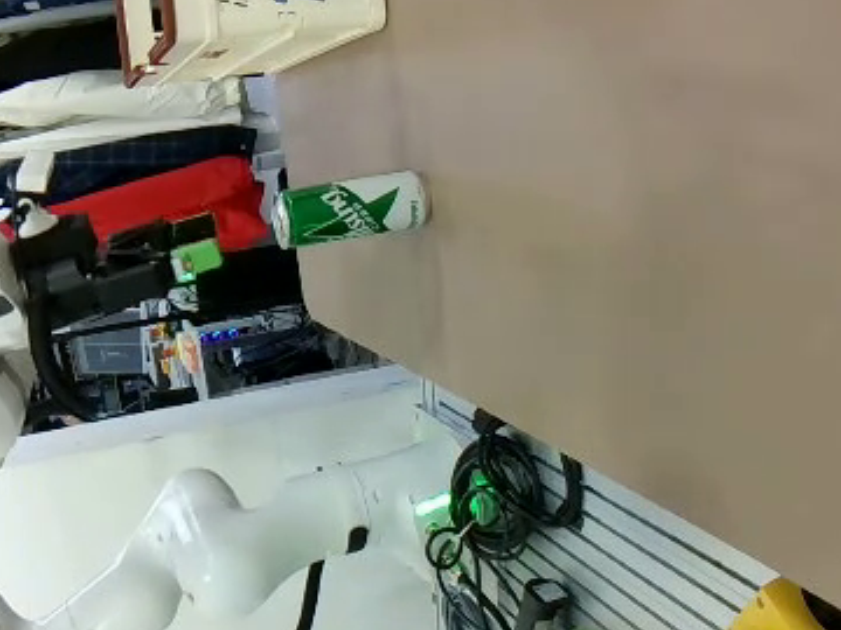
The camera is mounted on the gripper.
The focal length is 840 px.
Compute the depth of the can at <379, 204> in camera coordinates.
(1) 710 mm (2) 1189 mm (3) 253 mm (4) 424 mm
1
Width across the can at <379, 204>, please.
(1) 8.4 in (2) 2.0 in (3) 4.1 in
2
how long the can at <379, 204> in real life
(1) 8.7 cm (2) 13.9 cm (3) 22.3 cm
2
